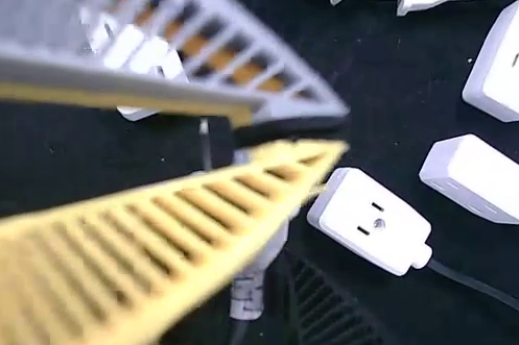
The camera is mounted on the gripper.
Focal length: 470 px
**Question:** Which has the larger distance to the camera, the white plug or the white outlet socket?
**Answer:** the white outlet socket

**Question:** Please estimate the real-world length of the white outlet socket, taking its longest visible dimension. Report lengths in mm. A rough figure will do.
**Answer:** 56 mm

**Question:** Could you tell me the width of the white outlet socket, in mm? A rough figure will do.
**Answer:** 29 mm

